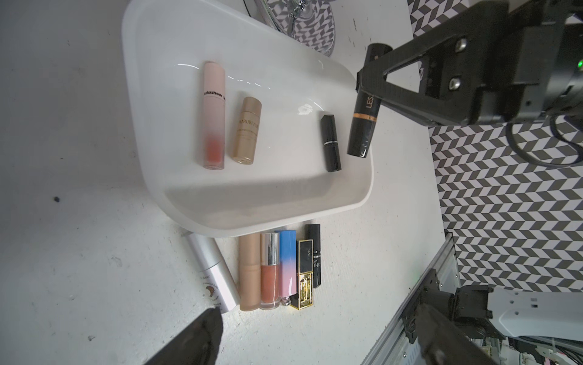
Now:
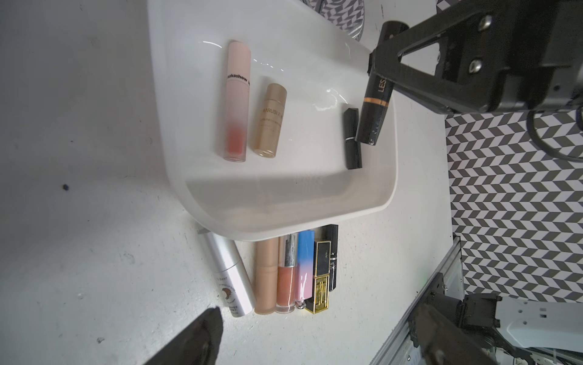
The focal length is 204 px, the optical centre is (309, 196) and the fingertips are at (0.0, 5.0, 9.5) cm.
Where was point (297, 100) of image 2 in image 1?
[273, 111]
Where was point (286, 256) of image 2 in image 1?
[269, 255]
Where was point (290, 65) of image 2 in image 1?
[266, 80]
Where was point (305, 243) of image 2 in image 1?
[287, 242]
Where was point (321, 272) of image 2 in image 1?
[304, 270]
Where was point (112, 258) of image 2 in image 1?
[101, 261]
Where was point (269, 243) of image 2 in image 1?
[251, 243]
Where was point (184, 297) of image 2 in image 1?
[170, 297]
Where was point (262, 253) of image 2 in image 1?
[244, 253]
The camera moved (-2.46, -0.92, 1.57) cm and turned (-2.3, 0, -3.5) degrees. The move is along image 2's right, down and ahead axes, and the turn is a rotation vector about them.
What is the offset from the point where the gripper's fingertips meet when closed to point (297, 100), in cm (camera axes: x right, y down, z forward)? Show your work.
In image 1: (273, 111)
Lens distortion: small
Without the rotation = (273, 111) rotated by (2.3, 0, 3.5) degrees = (278, 99)
Disparity in x = 278 - 297 = -19 px
Pixels from centre = 278 - 309 = -31 px
Depth = (focal length * move right - pixels from centre * move ahead) / disparity = (204 * (-2.46) - (-31) * 1.57) / (-19) = (-501.84 - (-48.67)) / (-19) = -453.17 / (-19) = 23.9 cm
Right of the camera ~ -1.4 cm
Down from the camera ~ -10.5 cm
Offset = (right, down, depth) - fingertips = (-1.4, -10.5, 23.9) - (0.0, 5.0, 9.5) = (-1.4, -15.5, 14.4) cm
Between the fingers? no
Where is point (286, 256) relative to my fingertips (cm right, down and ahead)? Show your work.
In image 1: (269, 255)
Lens distortion: small
Without the rotation = (269, 255) rotated by (2.3, 0, 3.5) degrees = (266, 244)
Disparity in x = 266 - 286 = -20 px
Pixels from centre = 266 - 309 = -43 px
Depth = (focal length * move right - pixels from centre * move ahead) / disparity = (204 * (-2.46) - (-43) * 1.57) / (-20) = (-501.84 - (-67.51)) / (-20) = -434.33 / (-20) = 21.7 cm
Right of the camera ~ -2.4 cm
Down from the camera ~ 6.0 cm
Offset = (right, down, depth) - fingertips = (-2.4, 6.0, 21.7) - (0.0, 5.0, 9.5) = (-2.4, 1.0, 12.2) cm
Between the fingers? no
